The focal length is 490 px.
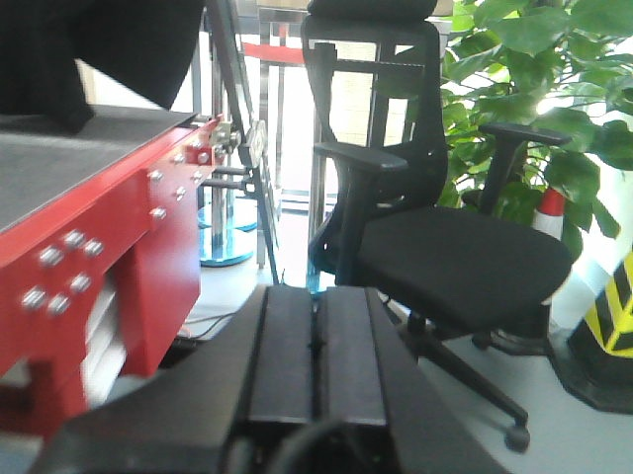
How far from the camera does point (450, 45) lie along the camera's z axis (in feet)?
5.264

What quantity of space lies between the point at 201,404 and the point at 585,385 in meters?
1.598

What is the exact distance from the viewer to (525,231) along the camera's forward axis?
126.8 cm

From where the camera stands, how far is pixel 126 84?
2.584 ft

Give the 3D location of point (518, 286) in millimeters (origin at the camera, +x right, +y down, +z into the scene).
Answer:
(439, 151, 1014)

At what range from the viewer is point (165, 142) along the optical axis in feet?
2.353

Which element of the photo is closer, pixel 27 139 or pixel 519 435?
pixel 27 139

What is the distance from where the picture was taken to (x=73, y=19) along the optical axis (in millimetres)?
696

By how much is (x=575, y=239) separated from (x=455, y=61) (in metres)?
0.677

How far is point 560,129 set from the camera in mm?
1335

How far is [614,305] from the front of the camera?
1.361 metres

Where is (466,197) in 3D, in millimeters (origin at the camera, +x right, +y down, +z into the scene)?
(529, -57, 1616)

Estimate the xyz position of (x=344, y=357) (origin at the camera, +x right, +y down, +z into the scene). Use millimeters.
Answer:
(7, 26, 89)

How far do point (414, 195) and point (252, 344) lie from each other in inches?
54.39

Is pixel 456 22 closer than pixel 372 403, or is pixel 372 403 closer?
pixel 372 403

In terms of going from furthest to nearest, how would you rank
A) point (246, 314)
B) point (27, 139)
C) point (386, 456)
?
point (27, 139) → point (246, 314) → point (386, 456)

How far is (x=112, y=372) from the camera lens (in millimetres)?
670

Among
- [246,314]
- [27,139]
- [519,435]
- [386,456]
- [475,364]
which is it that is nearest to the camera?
[386,456]

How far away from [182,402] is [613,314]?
5.145 feet

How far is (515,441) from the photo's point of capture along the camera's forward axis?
118.6 cm

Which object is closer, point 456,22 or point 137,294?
point 137,294

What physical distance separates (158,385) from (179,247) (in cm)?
76.5

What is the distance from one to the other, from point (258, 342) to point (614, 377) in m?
1.591
